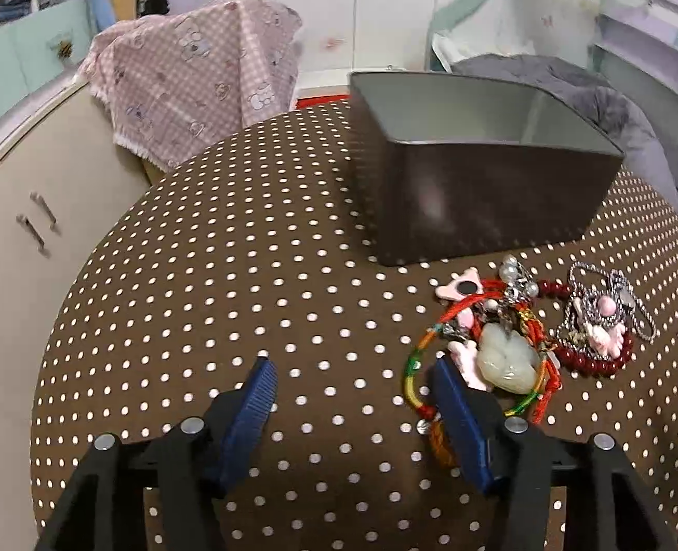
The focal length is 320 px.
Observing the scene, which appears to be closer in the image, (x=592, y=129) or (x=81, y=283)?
(x=592, y=129)

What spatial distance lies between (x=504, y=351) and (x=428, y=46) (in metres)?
1.71

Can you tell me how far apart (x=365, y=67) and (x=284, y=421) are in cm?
168.4

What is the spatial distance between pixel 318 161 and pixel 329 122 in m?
0.07

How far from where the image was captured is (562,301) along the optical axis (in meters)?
0.14

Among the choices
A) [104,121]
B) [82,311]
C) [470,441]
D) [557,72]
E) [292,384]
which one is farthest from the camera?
[557,72]

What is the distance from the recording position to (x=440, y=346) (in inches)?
5.05

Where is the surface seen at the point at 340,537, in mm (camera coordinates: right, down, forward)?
(-1, 90, 83)

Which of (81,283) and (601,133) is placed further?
(81,283)

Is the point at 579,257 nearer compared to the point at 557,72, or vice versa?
the point at 579,257

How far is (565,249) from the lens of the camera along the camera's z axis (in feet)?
0.53

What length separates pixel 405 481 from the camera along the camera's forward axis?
0.312ft

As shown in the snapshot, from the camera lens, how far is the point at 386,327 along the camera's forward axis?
13.6cm

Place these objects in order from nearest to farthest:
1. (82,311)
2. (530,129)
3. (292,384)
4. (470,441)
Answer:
(470,441), (292,384), (82,311), (530,129)

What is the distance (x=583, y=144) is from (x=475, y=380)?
15.9cm

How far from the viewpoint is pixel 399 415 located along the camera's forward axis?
111mm

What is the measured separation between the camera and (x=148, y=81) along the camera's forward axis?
0.67 meters

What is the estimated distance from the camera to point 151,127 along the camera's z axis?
2.546 feet

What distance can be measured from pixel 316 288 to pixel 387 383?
5.6 cm

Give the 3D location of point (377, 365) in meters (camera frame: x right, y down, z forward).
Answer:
(0.015, 0.036, 0.125)

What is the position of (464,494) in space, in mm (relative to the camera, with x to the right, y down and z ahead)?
(44, 79, 90)

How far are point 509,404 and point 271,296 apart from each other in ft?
0.38

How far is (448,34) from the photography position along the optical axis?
1.19m
